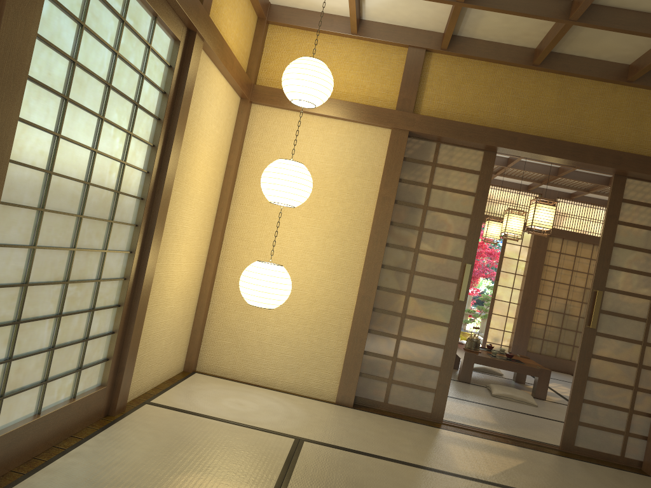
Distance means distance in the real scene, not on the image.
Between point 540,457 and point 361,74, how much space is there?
3225 millimetres

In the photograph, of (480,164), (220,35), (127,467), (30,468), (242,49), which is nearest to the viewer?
(30,468)

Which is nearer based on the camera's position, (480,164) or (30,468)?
(30,468)

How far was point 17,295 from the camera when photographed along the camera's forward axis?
2173mm

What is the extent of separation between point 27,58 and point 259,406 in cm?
271

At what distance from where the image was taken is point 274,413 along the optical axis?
12.5 ft

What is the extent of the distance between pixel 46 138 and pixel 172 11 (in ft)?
3.84

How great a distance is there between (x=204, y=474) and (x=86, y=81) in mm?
1829

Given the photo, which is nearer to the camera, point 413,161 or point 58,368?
point 58,368

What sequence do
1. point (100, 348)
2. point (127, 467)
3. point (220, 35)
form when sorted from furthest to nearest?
point (220, 35) → point (100, 348) → point (127, 467)

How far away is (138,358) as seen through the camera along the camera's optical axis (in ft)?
11.4

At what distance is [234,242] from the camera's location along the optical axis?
181 inches

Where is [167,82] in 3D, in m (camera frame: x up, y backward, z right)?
(0.89, -3.12, -0.87)

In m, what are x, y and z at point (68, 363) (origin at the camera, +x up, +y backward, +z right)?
(-0.57, -2.67, -1.22)

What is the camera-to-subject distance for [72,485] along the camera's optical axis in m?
2.28

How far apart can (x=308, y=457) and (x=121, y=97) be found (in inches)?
83.5

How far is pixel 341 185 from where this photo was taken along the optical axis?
14.9 ft

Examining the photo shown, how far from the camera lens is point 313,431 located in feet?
11.9

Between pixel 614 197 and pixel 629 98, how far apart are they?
30.5 inches

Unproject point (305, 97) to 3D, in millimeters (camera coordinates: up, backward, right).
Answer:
(987, -3798, -135)

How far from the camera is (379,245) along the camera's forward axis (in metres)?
4.45

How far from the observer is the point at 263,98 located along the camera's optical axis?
4.55 m
